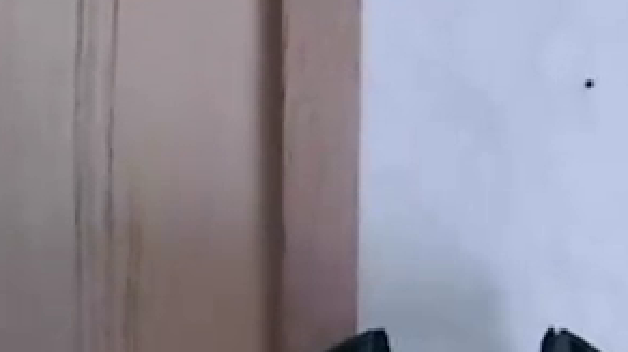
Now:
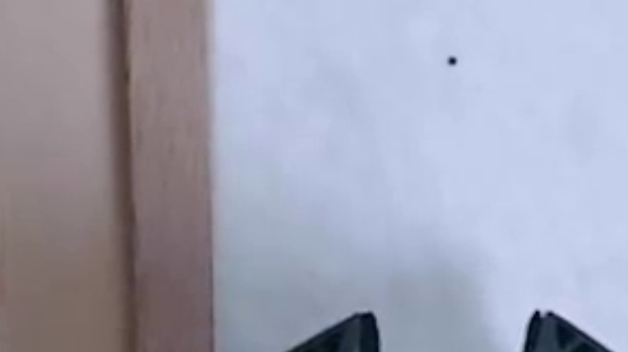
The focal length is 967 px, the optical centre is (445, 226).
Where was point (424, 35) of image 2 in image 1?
[563, 57]
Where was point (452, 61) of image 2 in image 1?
[589, 84]
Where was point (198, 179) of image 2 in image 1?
[342, 198]
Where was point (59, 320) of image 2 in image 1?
[203, 332]
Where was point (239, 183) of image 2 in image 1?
[380, 203]
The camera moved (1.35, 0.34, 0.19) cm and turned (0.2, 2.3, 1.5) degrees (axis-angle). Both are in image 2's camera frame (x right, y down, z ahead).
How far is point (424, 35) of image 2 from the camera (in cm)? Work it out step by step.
In image 1: (563, 57)
Lens distortion: small
Without the rotation = (563, 57) rotated by (-0.2, -2.3, -1.5) degrees = (519, 59)
Disparity in x = 519 - 424 = 95 px
Pixels from centre = 519 - 445 = 74 px
Depth = (focal length * move right - pixels from centre * move ahead) / disparity = (967 * 1.35 - 74 * 0.19) / 95 = (1305.45 - 14.06) / 95 = 1291.39 / 95 = 13.6 cm
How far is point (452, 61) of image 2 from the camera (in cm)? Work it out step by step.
In image 1: (589, 84)
Lens distortion: small
Without the rotation = (589, 84) rotated by (-0.2, -2.3, -1.5) degrees = (546, 85)
Disparity in x = 546 - 452 = 94 px
Pixels from centre = 546 - 445 = 101 px
Depth = (focal length * move right - pixels from centre * move ahead) / disparity = (967 * 1.35 - 101 * 0.19) / 94 = (1305.45 - 19.19) / 94 = 1286.26 / 94 = 13.7 cm
